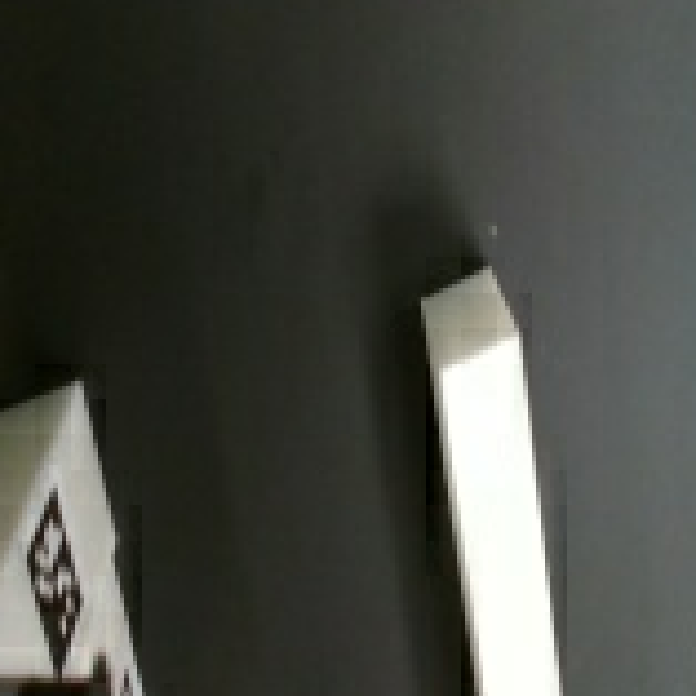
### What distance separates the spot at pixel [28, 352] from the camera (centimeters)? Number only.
19.6

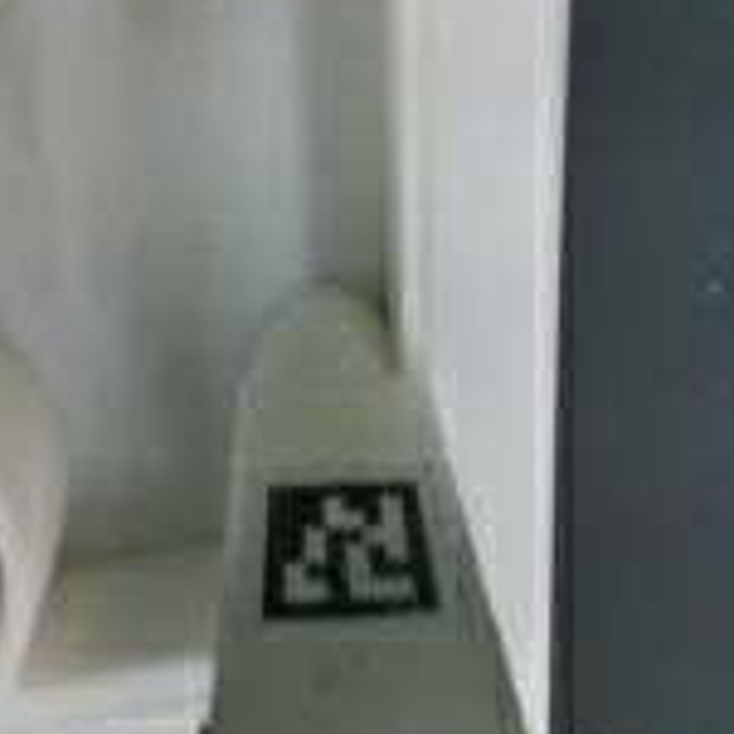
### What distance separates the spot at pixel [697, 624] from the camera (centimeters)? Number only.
17.5

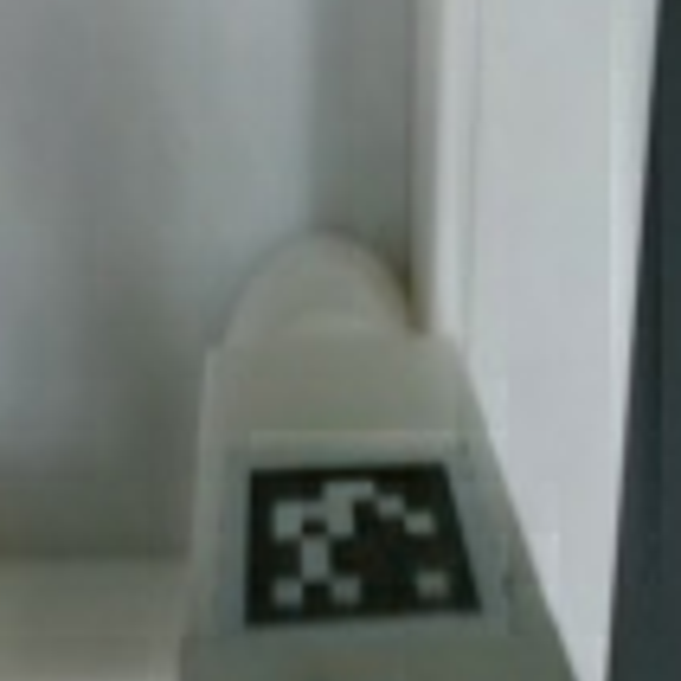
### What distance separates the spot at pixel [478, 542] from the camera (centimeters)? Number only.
8.4

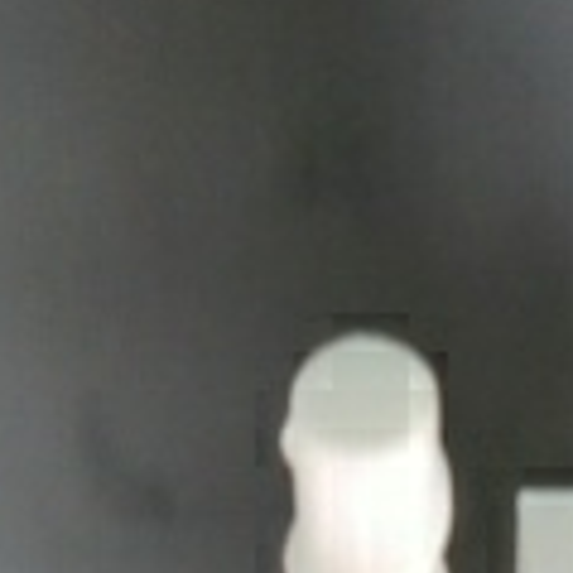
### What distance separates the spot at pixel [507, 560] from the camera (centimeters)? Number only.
14.7

